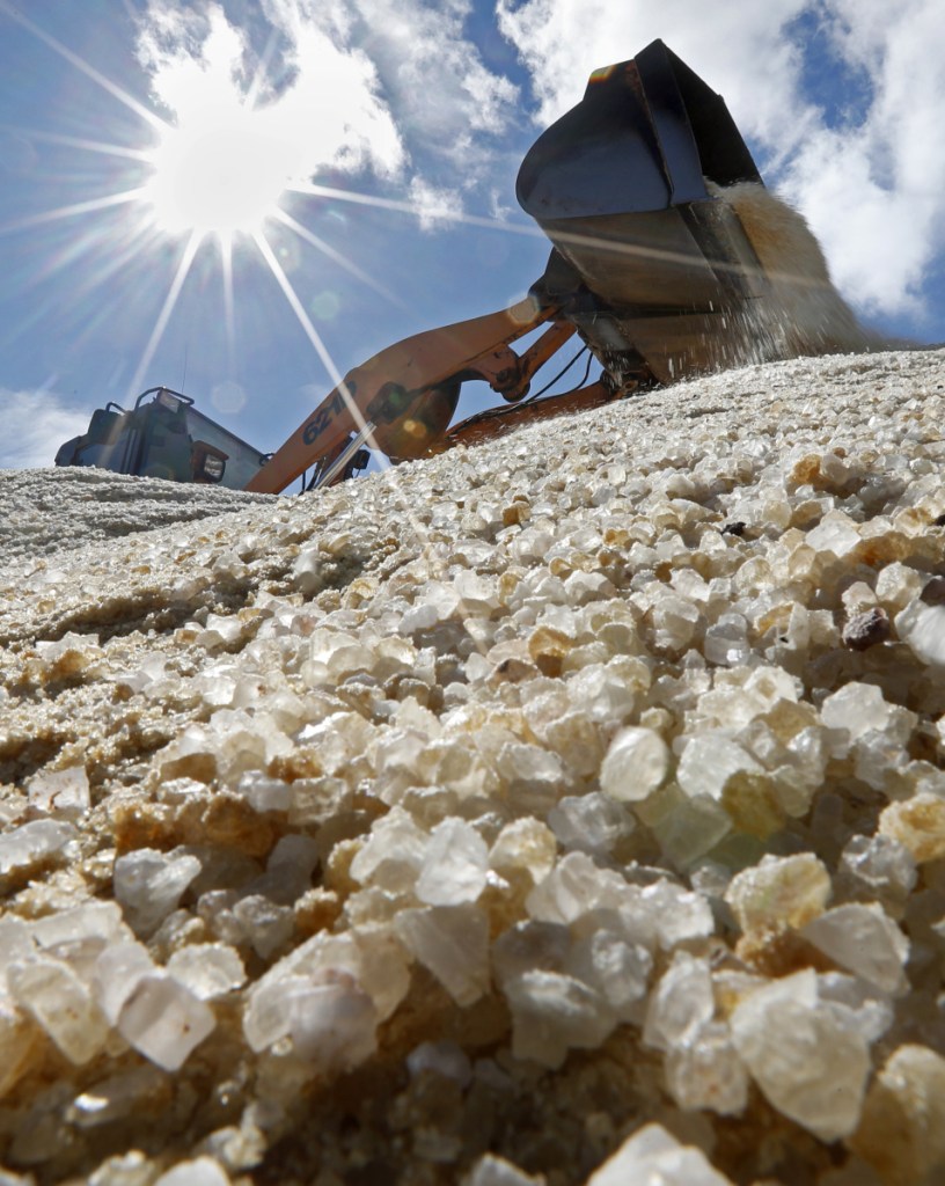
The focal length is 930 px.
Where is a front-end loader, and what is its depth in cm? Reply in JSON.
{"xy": [601, 284], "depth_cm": 471.8}
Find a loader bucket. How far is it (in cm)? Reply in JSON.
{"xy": [644, 211], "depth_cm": 422.6}
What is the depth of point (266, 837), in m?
1.32
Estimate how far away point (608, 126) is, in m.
4.23
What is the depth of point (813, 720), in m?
1.32
